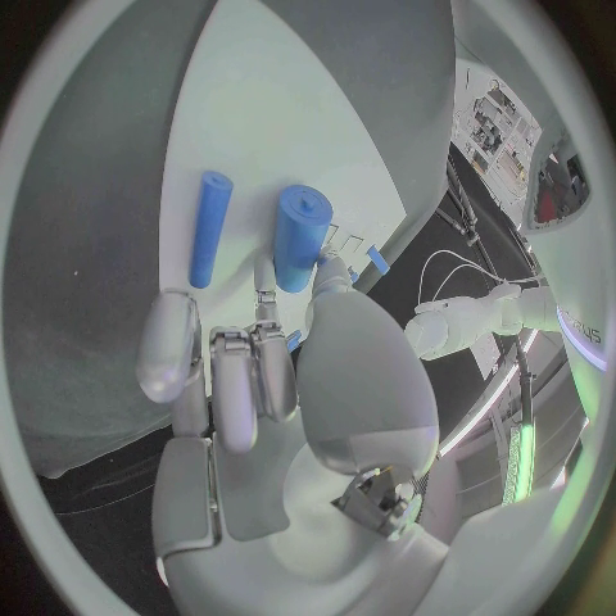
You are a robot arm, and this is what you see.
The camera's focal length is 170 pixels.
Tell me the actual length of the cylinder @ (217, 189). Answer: 4.8 cm.
